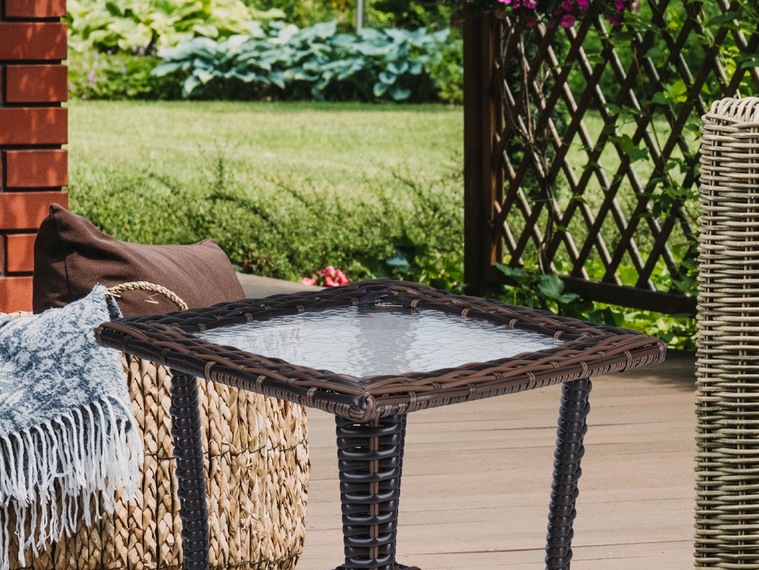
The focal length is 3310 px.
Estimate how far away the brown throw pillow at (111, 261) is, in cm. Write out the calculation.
Endpoints: (32, 286), (244, 291)
True size ≈ 25.6 cm
Size in the image = √((244 − 32)² + (291 − 286)²) = 212 px
Depth = focal length × true size ÷ size in the image = 3310 × 25.6 ÷ 212 = 399.7 cm
